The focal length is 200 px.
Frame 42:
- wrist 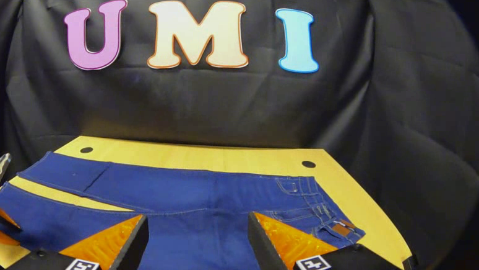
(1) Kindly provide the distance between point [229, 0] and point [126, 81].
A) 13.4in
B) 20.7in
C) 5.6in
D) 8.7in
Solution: B)
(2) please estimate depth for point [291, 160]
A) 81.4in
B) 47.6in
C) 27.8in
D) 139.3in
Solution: C)
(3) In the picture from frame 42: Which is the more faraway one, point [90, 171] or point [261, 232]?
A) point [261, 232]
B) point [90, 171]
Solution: B)
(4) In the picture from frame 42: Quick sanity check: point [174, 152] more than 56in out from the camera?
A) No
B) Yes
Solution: A)
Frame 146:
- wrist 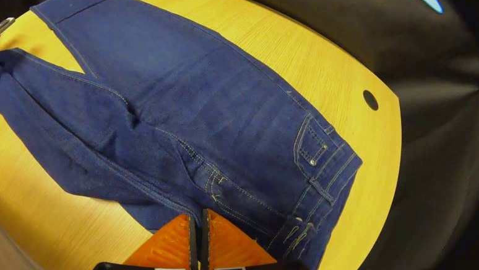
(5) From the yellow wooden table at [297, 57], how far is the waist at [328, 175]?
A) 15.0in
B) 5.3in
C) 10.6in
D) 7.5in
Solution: C)
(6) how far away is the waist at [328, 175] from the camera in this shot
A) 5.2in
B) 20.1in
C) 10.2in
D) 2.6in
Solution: C)
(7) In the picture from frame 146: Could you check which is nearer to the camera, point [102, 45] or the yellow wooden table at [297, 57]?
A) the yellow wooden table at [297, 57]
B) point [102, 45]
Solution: B)
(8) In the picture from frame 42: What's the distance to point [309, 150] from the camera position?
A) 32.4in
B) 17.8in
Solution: A)
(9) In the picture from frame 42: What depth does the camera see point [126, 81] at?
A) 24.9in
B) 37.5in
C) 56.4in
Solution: A)
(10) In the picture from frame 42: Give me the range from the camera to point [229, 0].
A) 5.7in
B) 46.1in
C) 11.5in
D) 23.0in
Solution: D)
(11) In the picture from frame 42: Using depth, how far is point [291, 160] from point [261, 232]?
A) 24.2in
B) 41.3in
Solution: A)
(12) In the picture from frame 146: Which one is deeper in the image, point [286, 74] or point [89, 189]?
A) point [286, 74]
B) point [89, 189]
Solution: A)
